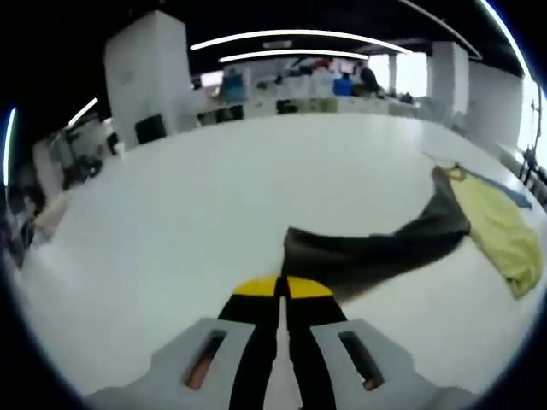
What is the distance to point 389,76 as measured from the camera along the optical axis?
3952 millimetres

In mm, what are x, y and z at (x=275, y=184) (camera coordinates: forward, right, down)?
(306, -8, -28)

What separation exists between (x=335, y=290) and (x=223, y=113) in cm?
338.6

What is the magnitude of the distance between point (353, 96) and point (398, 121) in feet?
5.323

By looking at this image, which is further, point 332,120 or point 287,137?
point 332,120

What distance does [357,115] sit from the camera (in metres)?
0.811

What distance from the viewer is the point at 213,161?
0.413 m

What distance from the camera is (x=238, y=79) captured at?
1.725 metres

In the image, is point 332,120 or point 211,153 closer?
point 211,153

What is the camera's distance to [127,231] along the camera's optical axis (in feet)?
0.746

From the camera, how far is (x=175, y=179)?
0.358 metres

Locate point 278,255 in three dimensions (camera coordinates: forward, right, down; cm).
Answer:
(18.8, -0.2, 5.9)

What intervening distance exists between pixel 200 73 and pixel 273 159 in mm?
6231

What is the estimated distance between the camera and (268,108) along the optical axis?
198.0cm

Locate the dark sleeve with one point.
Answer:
(376, 252)

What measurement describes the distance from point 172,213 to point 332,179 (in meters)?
0.278

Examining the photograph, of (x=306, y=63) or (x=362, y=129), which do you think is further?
(x=306, y=63)

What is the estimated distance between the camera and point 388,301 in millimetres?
129
